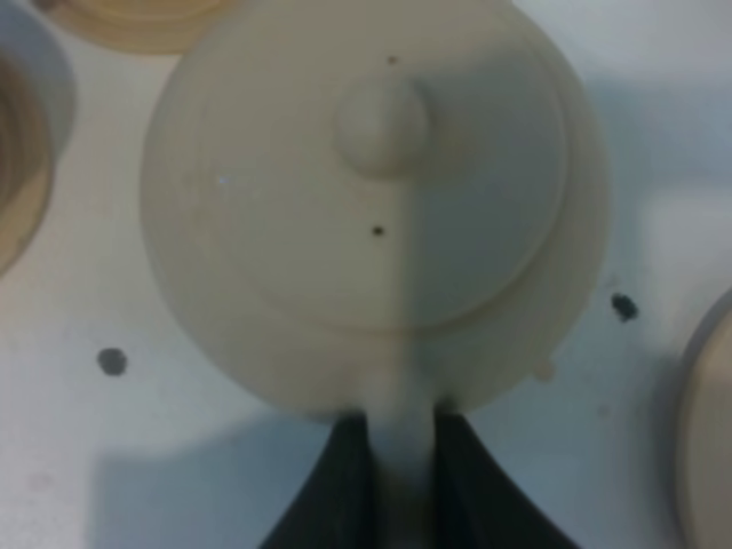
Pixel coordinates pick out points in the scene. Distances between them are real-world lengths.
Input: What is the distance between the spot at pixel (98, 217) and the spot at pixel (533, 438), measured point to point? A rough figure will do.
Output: My estimate is 0.12 meters.
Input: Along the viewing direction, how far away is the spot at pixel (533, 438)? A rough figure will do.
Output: About 0.17 meters from the camera.
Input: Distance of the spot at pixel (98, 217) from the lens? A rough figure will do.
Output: Estimated at 0.16 meters.
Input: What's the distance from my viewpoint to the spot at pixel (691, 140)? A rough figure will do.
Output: Looks like 0.19 meters.
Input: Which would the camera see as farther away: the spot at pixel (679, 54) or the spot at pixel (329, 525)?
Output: The farther one is the spot at pixel (679, 54).
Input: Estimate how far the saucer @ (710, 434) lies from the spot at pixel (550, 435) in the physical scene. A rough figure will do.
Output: 0.04 meters or so.
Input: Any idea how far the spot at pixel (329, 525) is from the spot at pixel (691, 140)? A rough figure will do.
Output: Approximately 0.16 meters.
